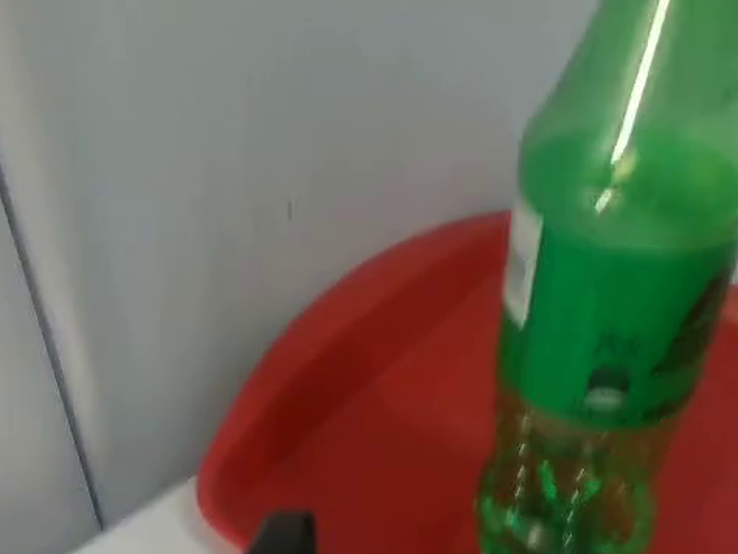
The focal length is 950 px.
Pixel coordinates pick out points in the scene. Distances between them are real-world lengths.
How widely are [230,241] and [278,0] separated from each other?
0.094m

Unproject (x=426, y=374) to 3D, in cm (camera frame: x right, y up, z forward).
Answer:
(2.6, -4.3, 42.1)

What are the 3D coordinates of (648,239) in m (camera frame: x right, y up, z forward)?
(0.067, 0.009, 0.231)

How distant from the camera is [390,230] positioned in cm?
44.7

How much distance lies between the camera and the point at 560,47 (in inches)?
18.56

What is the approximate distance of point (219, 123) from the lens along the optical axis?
341 millimetres

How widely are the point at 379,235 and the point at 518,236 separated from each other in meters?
0.191

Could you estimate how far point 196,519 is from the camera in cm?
36.4

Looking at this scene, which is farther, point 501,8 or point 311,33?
point 501,8

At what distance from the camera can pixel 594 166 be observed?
230mm

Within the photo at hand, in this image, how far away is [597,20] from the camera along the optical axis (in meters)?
0.227

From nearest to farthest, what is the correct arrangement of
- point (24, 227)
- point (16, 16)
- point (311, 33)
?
point (16, 16) → point (24, 227) → point (311, 33)

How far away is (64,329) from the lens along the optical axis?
0.338 meters

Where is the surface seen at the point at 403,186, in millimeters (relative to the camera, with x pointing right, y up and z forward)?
(16, 41, 438)

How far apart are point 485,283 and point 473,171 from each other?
0.055m

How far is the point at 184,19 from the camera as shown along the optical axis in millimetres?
309

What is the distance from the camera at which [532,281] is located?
0.835 feet

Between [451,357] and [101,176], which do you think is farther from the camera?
[451,357]

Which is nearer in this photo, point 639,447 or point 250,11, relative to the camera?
point 639,447

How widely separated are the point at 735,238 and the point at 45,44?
0.198 metres

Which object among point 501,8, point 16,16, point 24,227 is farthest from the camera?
point 501,8

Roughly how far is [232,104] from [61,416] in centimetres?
13.4

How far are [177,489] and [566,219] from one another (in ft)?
0.692
